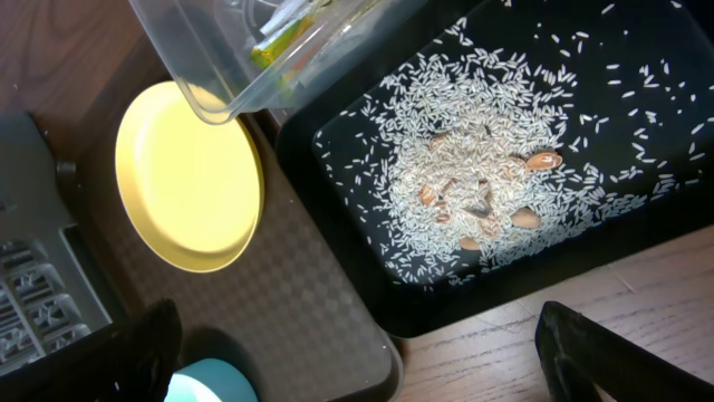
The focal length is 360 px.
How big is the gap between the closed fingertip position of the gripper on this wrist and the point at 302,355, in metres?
0.29

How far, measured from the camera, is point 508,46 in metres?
0.23

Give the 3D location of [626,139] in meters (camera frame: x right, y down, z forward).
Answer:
(0.168, -0.037, 0.221)

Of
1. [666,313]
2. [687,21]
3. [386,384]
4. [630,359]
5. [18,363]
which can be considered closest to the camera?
[630,359]

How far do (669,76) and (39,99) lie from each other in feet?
2.04

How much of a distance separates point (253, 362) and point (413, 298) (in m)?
0.20

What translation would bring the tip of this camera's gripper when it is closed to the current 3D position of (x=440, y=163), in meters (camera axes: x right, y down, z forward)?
(0.063, -0.061, 0.170)

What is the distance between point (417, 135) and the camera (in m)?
0.27

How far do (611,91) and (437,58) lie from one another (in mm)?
110

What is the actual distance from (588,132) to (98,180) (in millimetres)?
494

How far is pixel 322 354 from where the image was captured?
1.142 feet

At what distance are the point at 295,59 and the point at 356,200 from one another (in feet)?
0.46

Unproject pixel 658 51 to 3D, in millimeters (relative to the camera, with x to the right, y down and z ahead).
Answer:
(176, -85, 207)

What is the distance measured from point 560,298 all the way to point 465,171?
11.5 cm

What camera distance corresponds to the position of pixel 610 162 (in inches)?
8.93

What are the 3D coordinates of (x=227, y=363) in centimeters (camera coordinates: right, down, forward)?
(-14.0, 18.2, 39.8)

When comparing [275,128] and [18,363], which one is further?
[18,363]

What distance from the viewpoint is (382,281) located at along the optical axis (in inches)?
11.89

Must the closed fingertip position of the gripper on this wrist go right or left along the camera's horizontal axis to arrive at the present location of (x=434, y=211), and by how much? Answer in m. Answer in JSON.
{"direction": "right", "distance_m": 0.062}

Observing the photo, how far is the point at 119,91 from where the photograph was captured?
1.243 feet

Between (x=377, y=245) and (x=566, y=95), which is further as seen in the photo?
(x=377, y=245)

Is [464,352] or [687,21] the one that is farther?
[464,352]

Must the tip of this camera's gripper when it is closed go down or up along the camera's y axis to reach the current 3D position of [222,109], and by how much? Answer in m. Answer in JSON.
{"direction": "up", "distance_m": 0.087}

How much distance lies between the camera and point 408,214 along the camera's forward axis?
0.28m

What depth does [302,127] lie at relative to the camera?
291 mm

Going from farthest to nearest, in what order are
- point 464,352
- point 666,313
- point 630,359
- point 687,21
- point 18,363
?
point 18,363 > point 464,352 > point 666,313 > point 687,21 > point 630,359

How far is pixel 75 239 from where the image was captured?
16.98 inches
